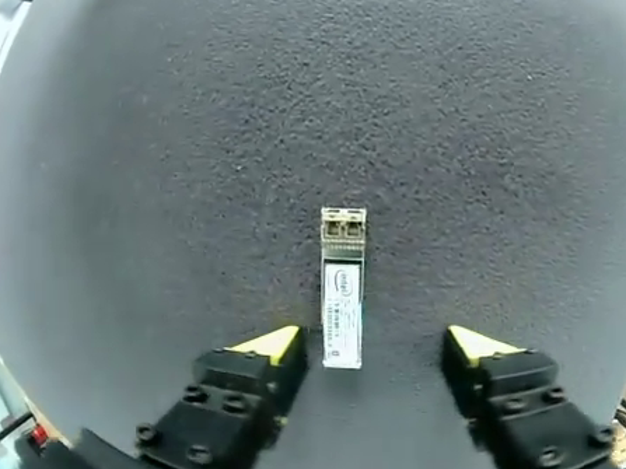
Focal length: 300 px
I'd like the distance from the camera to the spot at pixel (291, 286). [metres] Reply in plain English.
From the viewpoint of this photo, the spot at pixel (291, 286) is 0.100 m away.
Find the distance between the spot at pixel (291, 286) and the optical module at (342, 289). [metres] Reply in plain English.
The distance separating the spot at pixel (291, 286) and the optical module at (342, 289) is roughly 0.019 m.
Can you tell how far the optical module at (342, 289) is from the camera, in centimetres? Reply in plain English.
From the viewpoint of this photo, the optical module at (342, 289) is 9.2 cm away.
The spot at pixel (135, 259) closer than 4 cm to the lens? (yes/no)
no
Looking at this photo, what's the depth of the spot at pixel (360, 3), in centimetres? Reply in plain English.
The spot at pixel (360, 3) sits 8.7 cm from the camera.
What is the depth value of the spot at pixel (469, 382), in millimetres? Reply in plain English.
Along the camera's viewing axis, the spot at pixel (469, 382) is 70 mm out.
